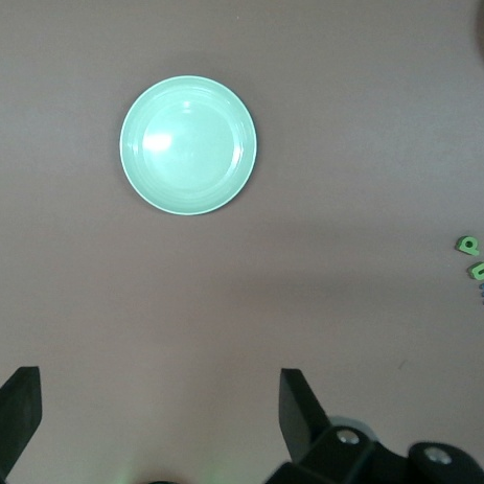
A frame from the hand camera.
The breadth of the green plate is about 200 mm.
